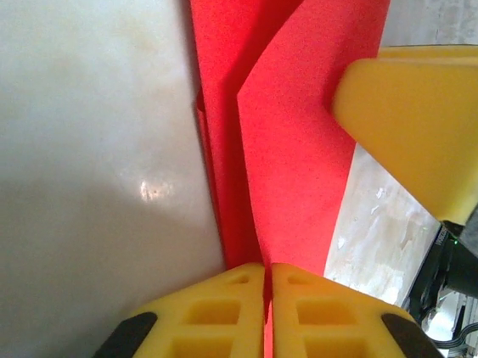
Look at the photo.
**Question:** Along the gripper's pointing direction, would the red paper at (x=283, y=18) lie beyond a 3 cm advance? Return a boolean.
**Answer:** false

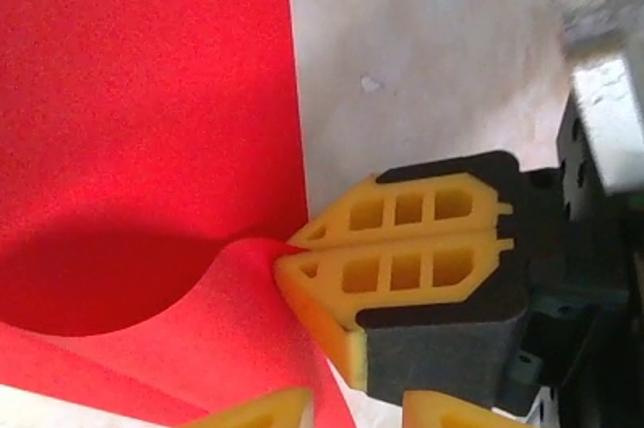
**Question:** Along the gripper's pointing direction, would the red paper sheet at (x=73, y=101) lie beyond a 4 cm advance? Return a boolean.
**Answer:** true

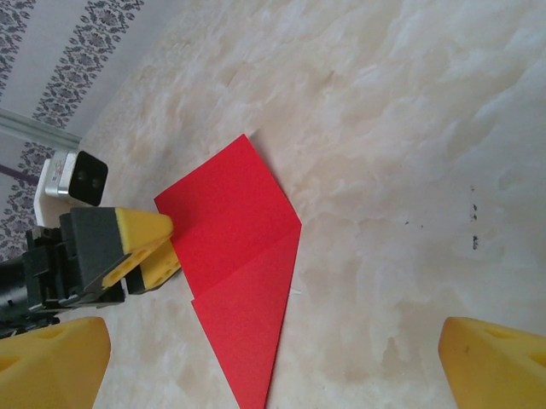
**Question:** Along the gripper's pointing direction, would the red paper at (x=237, y=226) lie beyond a 30 cm advance? Return a boolean.
**Answer:** false

